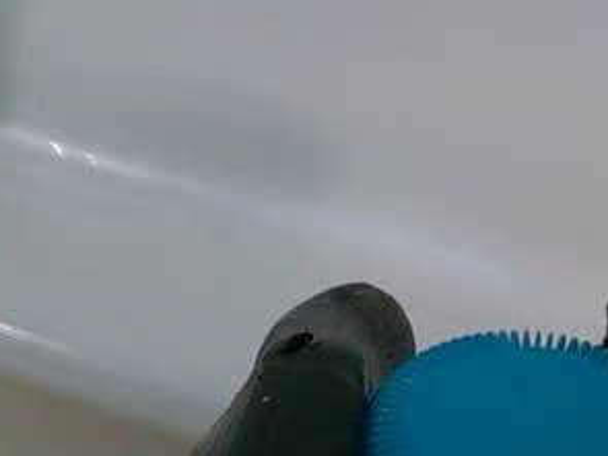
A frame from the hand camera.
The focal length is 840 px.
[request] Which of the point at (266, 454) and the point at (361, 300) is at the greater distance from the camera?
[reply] point at (361, 300)
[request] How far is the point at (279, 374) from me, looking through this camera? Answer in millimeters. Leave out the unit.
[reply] 72
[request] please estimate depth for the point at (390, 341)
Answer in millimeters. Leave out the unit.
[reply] 86
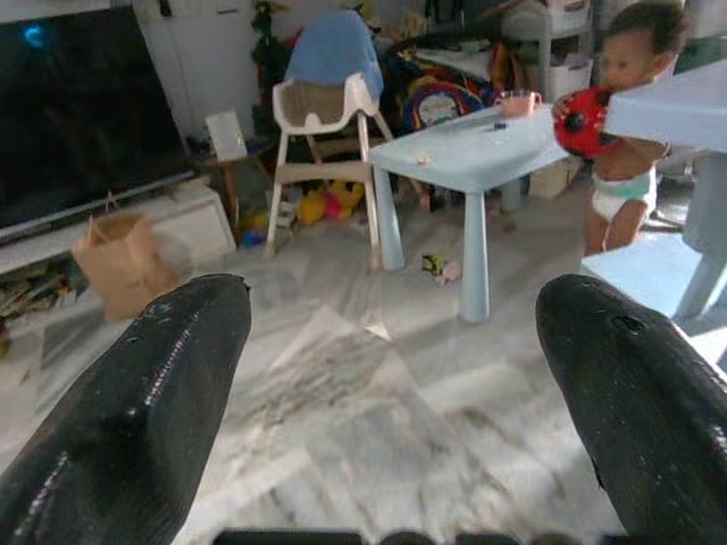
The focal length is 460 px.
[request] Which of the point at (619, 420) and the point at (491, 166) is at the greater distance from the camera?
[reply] point at (491, 166)
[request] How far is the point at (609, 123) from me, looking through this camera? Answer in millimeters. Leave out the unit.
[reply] 612
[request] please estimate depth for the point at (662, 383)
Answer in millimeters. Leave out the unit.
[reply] 64
